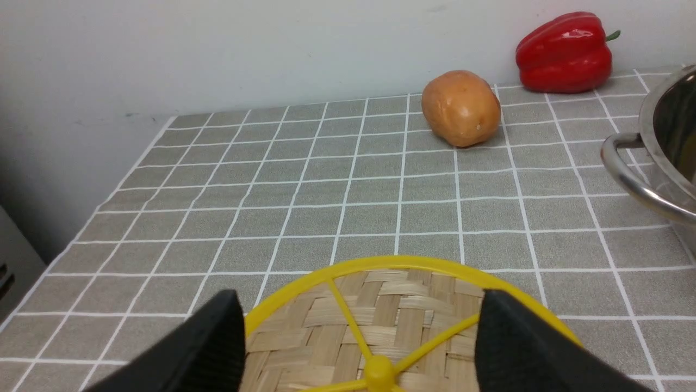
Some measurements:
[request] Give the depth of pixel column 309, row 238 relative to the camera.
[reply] 40.4 cm
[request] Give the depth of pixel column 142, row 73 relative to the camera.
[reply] 62.2 cm
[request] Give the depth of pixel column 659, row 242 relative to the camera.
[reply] 33.9 cm
